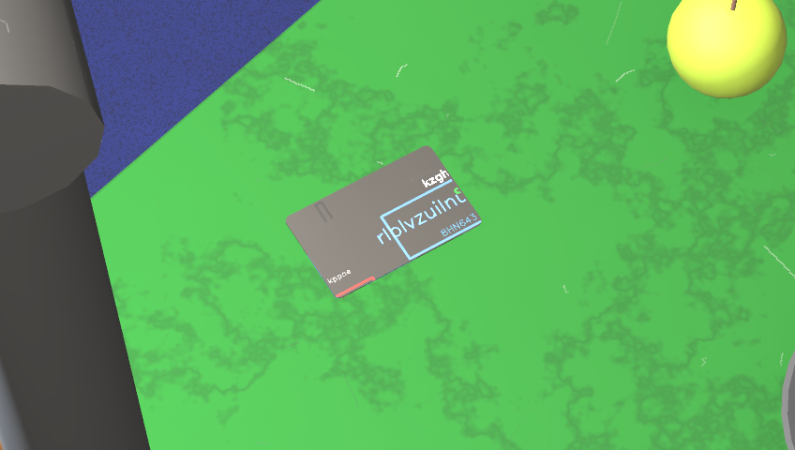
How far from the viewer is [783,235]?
1341 mm

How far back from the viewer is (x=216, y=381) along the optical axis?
1301 mm

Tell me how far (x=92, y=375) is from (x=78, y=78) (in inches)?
7.20

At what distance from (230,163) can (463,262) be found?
0.132 m

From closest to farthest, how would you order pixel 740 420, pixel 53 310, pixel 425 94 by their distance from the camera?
pixel 53 310
pixel 740 420
pixel 425 94

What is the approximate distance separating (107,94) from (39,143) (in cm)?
150.5

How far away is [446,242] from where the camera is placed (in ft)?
4.391

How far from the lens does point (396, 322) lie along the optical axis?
1.316 meters

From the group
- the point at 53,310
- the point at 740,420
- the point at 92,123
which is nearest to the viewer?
the point at 92,123

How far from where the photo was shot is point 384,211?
134.6 centimetres

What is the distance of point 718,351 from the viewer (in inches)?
51.53

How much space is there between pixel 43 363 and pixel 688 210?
58.3 centimetres

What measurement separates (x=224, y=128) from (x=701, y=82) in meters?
0.246

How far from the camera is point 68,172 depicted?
715 mm

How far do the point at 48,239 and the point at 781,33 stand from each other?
660 mm

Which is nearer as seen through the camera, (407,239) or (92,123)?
(92,123)

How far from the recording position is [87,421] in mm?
872

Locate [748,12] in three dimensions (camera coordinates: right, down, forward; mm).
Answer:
(177, -107, 1340)

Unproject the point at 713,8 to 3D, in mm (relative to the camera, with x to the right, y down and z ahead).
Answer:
(160, -109, 1341)

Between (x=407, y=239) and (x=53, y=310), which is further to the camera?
(x=407, y=239)

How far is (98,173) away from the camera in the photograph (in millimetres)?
2157

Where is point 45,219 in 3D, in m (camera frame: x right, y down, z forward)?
(-0.101, -0.001, 0.759)

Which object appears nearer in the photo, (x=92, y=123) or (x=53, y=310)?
(x=92, y=123)
